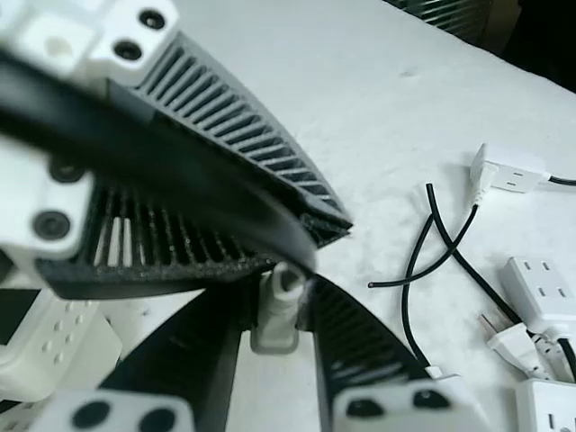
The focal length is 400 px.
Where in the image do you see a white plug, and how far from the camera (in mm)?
(274, 324), 125 mm

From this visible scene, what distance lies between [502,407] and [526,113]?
0.308 metres

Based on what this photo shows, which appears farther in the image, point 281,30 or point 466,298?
point 281,30

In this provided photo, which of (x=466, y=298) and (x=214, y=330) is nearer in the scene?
(x=214, y=330)

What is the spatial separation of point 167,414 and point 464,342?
0.740ft

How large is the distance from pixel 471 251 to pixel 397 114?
6.71 inches

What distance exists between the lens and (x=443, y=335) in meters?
0.255

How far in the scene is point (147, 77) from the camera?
0.087 meters

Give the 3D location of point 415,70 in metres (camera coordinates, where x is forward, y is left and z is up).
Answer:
(0.465, -0.136, 0.167)

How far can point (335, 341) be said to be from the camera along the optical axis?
99mm

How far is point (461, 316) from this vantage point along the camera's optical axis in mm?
264

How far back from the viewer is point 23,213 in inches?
2.82

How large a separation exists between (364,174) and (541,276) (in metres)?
0.153

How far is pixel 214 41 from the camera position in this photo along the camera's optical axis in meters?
0.492

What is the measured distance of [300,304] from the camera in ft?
0.406

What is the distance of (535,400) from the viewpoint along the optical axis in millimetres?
206

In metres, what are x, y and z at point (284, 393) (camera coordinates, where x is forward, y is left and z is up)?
(0.229, 0.006, -0.100)

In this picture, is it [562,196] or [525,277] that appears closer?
[525,277]
